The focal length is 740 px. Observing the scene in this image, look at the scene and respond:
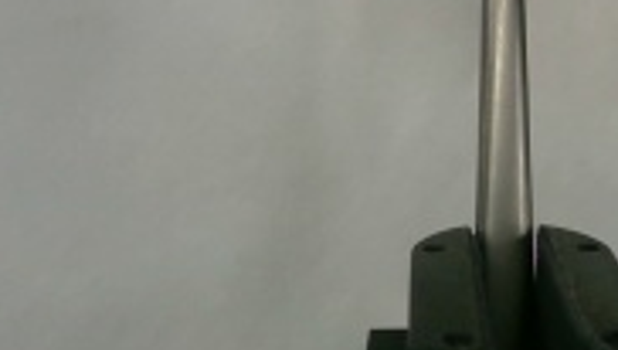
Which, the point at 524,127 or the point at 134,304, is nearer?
the point at 524,127

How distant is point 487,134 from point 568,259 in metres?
0.018

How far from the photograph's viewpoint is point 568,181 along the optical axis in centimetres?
14.0

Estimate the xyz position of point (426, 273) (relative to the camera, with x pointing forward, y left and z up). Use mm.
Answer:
(85, -14, -12)

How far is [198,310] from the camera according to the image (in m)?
0.139

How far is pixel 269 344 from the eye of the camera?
0.452ft

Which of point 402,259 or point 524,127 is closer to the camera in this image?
point 524,127

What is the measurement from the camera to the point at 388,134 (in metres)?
0.142

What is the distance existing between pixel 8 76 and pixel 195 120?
3.3 cm

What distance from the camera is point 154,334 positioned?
0.454 feet

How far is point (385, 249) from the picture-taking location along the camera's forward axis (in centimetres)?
13.9

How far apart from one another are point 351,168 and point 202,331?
4.1 cm

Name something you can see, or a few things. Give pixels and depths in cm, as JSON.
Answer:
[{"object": "fork", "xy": [500, 86], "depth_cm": 8.7}]

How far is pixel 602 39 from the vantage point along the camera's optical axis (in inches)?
5.64

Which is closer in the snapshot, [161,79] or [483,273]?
[483,273]

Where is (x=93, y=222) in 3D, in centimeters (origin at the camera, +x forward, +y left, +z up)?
(14.1, 3.8, -0.9)

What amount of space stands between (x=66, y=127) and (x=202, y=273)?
36mm

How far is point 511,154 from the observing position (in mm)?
86
